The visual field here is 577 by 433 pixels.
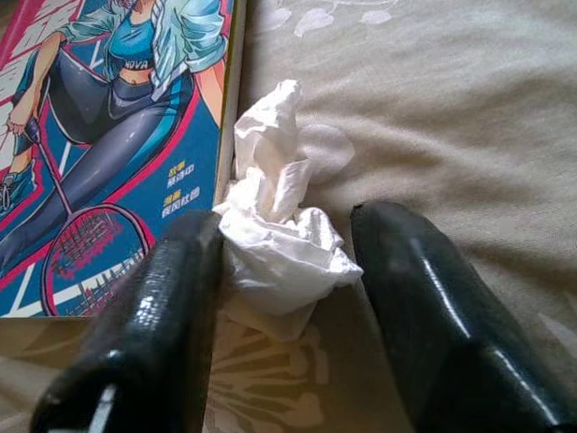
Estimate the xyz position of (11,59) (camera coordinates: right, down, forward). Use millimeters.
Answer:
(-130, -74, 175)

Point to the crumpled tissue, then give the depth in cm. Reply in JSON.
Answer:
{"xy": [276, 231], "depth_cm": 8.7}

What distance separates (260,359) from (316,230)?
0.110ft

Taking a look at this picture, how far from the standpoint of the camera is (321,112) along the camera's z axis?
0.347 ft

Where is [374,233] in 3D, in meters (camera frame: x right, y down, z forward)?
(0.021, 0.004, 0.094)

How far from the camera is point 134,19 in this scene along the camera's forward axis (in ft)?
0.495

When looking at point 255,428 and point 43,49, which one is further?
point 43,49

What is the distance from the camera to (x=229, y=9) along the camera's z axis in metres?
0.132

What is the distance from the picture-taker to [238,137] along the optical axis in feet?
0.379

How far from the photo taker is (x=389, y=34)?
4.49 inches

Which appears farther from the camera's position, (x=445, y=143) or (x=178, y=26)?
(x=178, y=26)

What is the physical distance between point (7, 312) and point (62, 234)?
27 mm

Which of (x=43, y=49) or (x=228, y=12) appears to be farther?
(x=43, y=49)

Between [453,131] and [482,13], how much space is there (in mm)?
41

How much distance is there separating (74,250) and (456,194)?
107mm

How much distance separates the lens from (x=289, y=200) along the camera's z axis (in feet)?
0.332

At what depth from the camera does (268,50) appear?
0.124 meters

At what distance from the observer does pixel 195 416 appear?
2.82 inches
